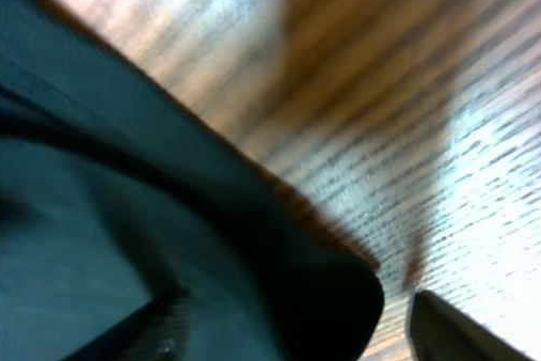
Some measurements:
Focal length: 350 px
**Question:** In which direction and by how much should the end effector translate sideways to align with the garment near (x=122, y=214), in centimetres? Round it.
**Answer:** 4 centimetres left

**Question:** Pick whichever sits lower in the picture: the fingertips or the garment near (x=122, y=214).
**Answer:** the fingertips

